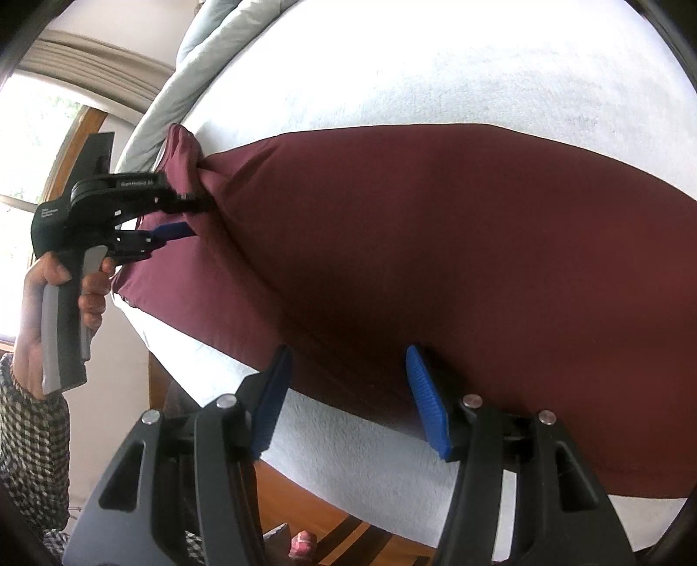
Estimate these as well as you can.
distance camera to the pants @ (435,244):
12.3cm
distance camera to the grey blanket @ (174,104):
47.0cm
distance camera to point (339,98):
20.3cm
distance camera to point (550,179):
9.5cm
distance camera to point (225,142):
30.3cm
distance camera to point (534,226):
9.9cm
